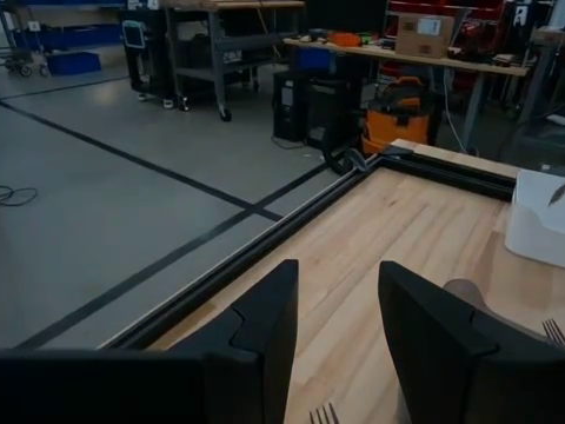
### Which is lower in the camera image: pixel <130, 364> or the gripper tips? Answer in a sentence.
Pixel <130, 364> is lower in the camera image.

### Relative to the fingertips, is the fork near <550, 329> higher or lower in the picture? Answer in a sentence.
In the picture, the fork near <550, 329> appears lower than the fingertips.

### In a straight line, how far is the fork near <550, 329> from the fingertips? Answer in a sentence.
The separation between the fingertips and the fork near <550, 329> measures 431 mm.

